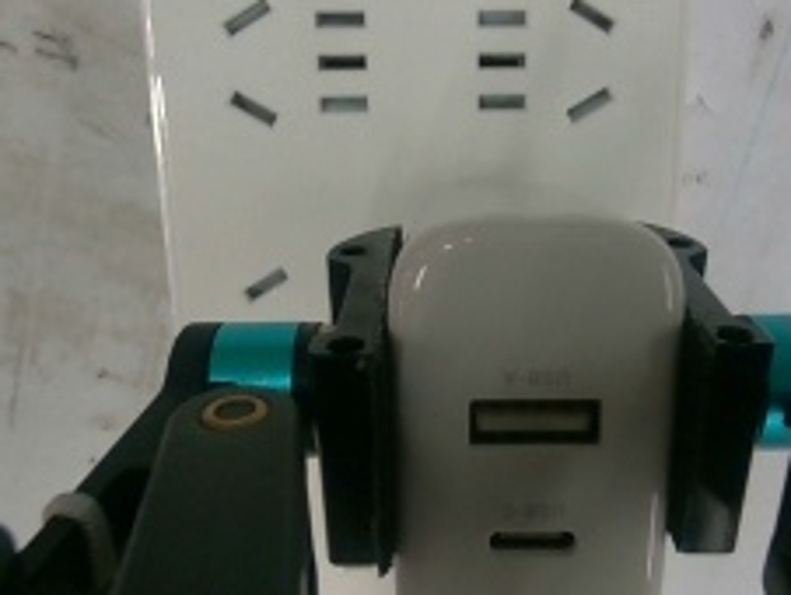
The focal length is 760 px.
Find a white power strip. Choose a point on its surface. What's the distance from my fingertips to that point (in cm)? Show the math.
Where the fingertips would meet: at (507, 376), depth ≈ 11.2 cm
White power strip: at (418, 61), depth ≈ 12.0 cm
Forward = object depth - fingertip depth = 12.0 - 11.2 = 0.8 cm
Right of the fingertips ≈ -1.3 cm
Down from the fingertips ≈ -4.9 cm
Straight-line distance = √(forward² + right² + down²) = √(0.8² + (-1.3)² + (-4.9)²) = 5.1 cm
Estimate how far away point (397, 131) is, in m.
0.12
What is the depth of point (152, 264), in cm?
15.5
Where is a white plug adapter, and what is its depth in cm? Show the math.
Pixel: (537, 302)
Opposite edges: (400, 442), (670, 442)
Size in the image = 670 - 400 = 270 px
Real size ≈ 3.2 cm
Distance = focal length · real size / size in the image = 760 · 3.2 / 270 = 9.0 cm
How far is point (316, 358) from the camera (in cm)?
8.2
